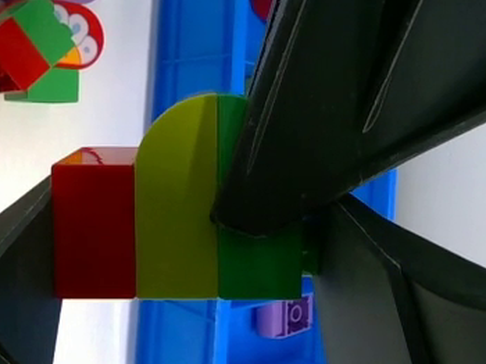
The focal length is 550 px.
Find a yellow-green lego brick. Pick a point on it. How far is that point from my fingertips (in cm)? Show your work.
Where the fingertips would meet: at (187, 189), depth ≈ 14.9 cm
Yellow-green lego brick: at (177, 161), depth ≈ 12.2 cm
Ahead = object depth - fingertip depth = 12.2 - 14.9 = -2.7 cm
Right of the fingertips ≈ -0.2 cm
Down from the fingertips ≈ -1.0 cm
Straight-line distance = √(ahead² + right² + down²) = √((-2.7)² + (-0.2)² + (-1.0)²) = 2.9 cm
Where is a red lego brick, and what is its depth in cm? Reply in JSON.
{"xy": [0, 50], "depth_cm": 25.6}
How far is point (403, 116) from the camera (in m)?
0.111
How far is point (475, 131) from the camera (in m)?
0.602
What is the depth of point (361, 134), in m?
0.112
